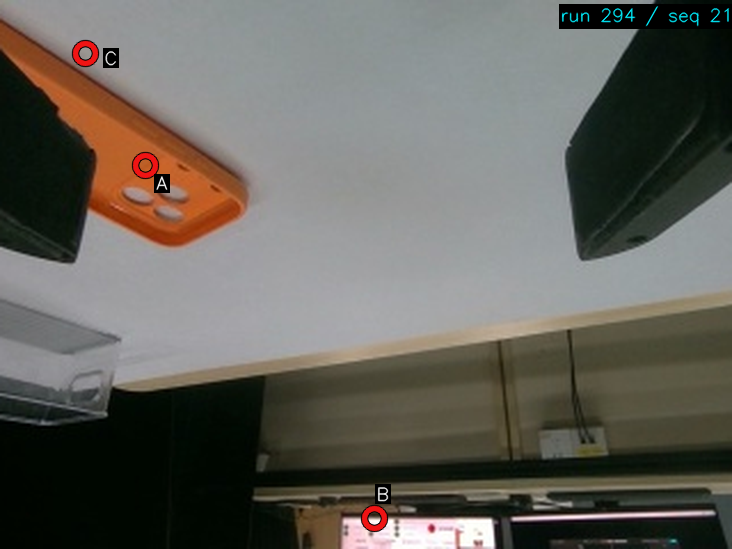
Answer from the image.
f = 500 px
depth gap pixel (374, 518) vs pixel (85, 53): 1639 millimeters
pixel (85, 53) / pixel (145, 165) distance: 62 millimeters
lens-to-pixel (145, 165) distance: 246 millimeters
